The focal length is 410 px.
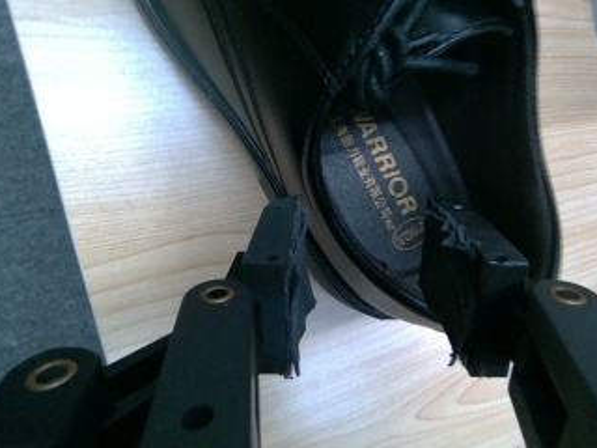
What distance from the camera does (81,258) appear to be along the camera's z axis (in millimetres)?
179

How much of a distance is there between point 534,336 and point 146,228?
6.30 inches

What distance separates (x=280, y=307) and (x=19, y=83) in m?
0.801

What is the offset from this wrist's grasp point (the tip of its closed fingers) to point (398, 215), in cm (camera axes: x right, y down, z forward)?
(2.1, -1.1, 4.1)

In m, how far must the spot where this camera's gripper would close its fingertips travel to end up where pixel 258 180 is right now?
0.093

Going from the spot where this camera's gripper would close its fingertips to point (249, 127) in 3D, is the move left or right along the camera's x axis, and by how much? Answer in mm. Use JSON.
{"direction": "left", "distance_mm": 38}

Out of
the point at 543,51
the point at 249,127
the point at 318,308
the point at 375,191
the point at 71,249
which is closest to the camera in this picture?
the point at 375,191

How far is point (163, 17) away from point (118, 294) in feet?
0.395

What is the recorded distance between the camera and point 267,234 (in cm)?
8.8

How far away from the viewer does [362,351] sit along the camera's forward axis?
0.215 metres

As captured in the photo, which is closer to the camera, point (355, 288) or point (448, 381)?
point (355, 288)

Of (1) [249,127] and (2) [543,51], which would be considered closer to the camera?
(1) [249,127]

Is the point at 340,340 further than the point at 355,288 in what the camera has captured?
Yes

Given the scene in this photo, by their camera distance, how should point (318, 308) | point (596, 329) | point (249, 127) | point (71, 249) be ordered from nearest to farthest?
point (596, 329), point (249, 127), point (318, 308), point (71, 249)

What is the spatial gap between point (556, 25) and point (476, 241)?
219mm

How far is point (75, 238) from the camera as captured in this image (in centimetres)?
17.8

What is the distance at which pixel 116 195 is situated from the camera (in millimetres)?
180

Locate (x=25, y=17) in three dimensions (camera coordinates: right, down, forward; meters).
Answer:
(-0.108, -0.082, 0.167)

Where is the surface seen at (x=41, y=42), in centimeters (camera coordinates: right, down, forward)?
(-10.3, -7.3, 16.9)

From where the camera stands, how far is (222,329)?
64 millimetres

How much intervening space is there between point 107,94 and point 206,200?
60 mm

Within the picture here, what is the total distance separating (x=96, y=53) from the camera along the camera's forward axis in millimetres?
174

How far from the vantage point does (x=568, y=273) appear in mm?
246

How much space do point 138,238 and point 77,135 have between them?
0.162 ft

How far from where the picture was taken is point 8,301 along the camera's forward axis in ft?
2.309

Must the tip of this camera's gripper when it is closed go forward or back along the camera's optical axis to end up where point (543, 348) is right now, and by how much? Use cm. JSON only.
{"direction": "back", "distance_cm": 4.9}

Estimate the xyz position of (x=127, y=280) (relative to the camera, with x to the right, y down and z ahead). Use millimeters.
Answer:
(-75, 25, 184)
